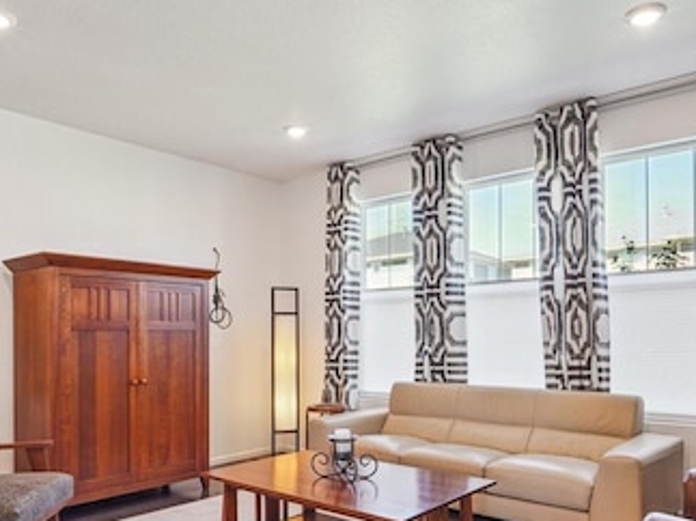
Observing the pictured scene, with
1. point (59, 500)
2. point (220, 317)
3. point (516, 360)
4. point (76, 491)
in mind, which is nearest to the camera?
point (59, 500)

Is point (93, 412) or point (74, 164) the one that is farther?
point (74, 164)

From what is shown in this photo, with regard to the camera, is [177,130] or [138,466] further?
[177,130]

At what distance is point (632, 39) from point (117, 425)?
3.96 metres

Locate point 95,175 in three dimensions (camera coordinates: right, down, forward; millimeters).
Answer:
(-2006, -645, 4812)

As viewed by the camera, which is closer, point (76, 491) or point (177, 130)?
point (76, 491)

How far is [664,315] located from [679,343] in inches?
8.1

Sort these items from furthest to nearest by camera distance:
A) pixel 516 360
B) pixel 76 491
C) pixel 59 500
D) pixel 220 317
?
pixel 220 317 > pixel 516 360 > pixel 76 491 > pixel 59 500

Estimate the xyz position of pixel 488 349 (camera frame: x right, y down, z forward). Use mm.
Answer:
(1118, 733, 4633)

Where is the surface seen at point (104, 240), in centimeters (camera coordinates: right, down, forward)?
(-196, -14, 479)

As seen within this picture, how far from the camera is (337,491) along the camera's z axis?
8.85 feet

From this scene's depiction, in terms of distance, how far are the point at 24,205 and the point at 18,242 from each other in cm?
28

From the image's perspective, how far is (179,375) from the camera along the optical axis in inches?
173

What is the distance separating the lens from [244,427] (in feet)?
18.3

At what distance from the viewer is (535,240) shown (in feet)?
14.9

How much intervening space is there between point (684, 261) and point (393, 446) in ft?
7.42

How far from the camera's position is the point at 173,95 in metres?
4.08

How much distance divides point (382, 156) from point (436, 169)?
2.32ft

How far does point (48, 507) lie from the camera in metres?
2.80

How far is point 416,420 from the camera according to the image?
14.7 feet

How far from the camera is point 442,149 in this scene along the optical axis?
4892 millimetres

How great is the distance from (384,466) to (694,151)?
2823 millimetres

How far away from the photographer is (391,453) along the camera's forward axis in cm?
388
